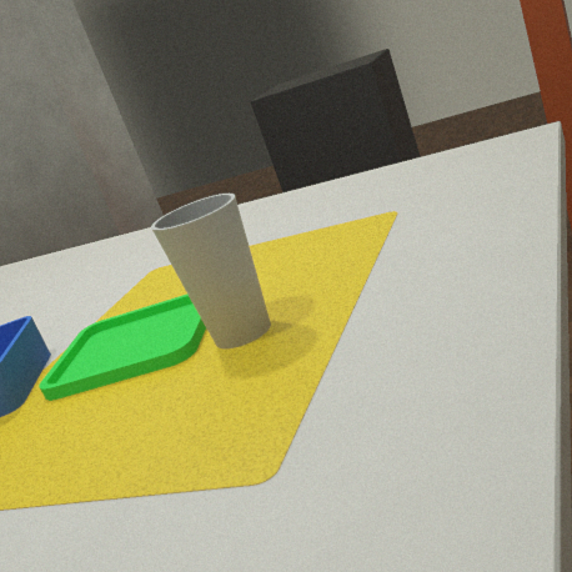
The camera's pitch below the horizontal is 19 deg.
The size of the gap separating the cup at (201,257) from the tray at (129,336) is 1.4 cm.
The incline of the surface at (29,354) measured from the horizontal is 90 deg.
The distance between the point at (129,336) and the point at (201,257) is 17.4 cm.
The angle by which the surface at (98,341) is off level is 1 deg.
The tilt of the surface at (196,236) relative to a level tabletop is 85 deg.
